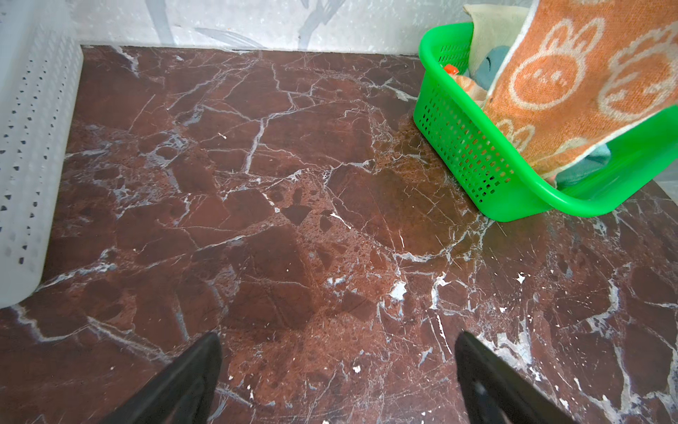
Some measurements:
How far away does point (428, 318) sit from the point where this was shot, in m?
0.24 m
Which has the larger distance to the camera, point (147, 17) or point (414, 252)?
point (147, 17)
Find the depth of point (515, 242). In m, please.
0.30 m
